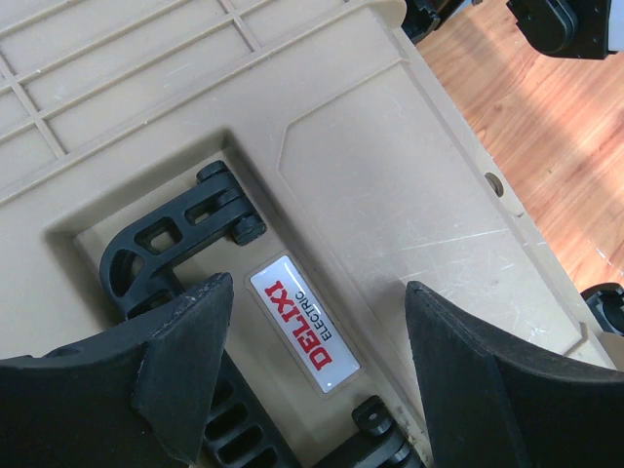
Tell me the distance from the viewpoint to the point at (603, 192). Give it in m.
0.415 m
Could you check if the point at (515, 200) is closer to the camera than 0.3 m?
yes
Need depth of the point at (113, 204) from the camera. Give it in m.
0.136 m
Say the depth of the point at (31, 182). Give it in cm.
12.4 cm
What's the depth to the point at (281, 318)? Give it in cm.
14.8 cm
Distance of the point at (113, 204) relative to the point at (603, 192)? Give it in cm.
47.9 cm
